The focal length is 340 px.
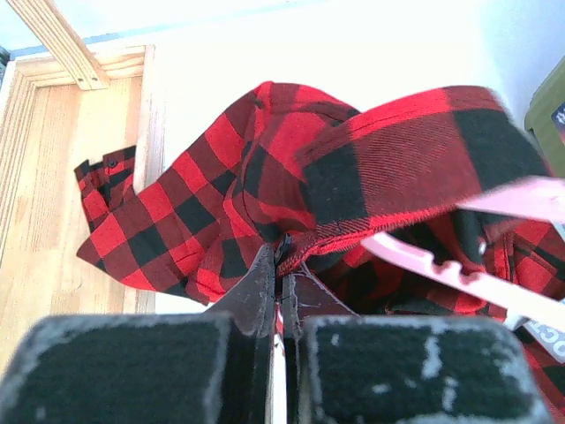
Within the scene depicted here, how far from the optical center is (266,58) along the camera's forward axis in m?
0.563

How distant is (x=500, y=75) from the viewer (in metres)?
0.513

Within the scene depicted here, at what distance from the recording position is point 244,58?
567 mm

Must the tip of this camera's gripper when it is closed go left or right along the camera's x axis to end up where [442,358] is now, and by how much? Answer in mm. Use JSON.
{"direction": "right", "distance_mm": 17}

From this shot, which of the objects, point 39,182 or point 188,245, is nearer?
point 188,245

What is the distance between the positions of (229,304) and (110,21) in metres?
0.713

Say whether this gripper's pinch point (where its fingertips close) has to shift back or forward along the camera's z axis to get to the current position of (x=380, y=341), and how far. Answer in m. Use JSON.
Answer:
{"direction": "back", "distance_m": 0.116}

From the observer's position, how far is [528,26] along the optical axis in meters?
0.540

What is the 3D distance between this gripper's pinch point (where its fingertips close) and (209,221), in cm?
26.2

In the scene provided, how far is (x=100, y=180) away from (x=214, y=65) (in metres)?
0.258

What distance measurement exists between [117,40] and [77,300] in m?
0.452

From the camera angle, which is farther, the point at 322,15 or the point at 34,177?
the point at 322,15

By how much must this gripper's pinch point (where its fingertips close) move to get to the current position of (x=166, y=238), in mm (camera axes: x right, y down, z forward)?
(-141, 12, 264)

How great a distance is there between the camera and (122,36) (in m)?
0.627

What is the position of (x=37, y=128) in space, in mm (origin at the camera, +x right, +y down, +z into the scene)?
(-397, -135, 544)

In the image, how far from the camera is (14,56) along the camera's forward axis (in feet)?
2.087

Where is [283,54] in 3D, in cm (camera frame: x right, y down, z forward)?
(-0.2, -26.0, 56.3)

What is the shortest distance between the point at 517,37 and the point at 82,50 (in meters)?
0.661

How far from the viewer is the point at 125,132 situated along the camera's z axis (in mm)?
526

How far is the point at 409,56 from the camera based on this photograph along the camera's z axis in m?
0.539

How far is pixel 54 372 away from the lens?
31 mm

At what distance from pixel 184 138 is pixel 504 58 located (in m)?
0.506

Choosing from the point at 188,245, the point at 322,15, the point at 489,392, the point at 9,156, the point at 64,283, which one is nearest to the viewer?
the point at 489,392

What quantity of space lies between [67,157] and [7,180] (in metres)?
0.085

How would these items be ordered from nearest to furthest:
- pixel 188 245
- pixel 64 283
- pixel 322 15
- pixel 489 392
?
pixel 489 392
pixel 188 245
pixel 64 283
pixel 322 15

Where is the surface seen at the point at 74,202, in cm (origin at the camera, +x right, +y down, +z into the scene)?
(-30.6, -1.4, 49.5)

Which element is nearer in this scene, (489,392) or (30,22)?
(489,392)
